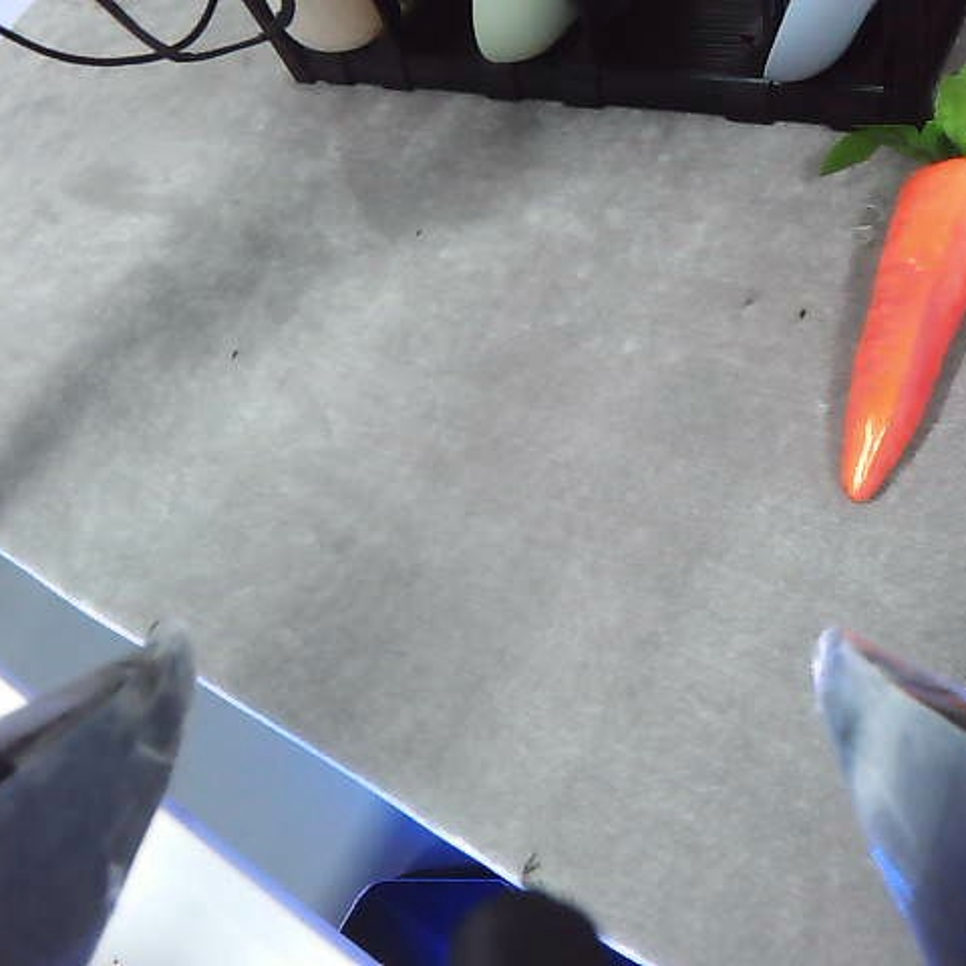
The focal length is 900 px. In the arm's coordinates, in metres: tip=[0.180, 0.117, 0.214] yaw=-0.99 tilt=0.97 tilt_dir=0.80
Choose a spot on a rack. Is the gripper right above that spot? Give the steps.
Rack: pixel (673, 55)
Spot straight below the gripper: (700, 880)
Gap right in the picture ≈ 0.032 m (as if seen from straight overhead; perspective puts the point's pixel left of the landing spot)
Gap up in the picture ≈ 0.387 m
Picture right, in the arm's axes = (cos(yaw), sin(yaw)) = (cos(-0.99), sin(-0.99)) = (0.549, -0.836)
Picture up, in the arm's axes = (-sin(yaw), cos(yaw)) = (0.836, 0.549)
Move = gap right × picture right + gap up × picture up = 0.032 × (0.549, -0.836) + 0.387 × (0.836, 0.549) = (0.341, 0.186) m
New position = tip + move = (0.180, 0.117) + (0.341, 0.186) = (0.521, 0.303) m
Length of the move = √(0.341² + 0.186²) = 0.388 m
Lined up (within 0.02 m)? 0.388 ≥ 0.02, so no
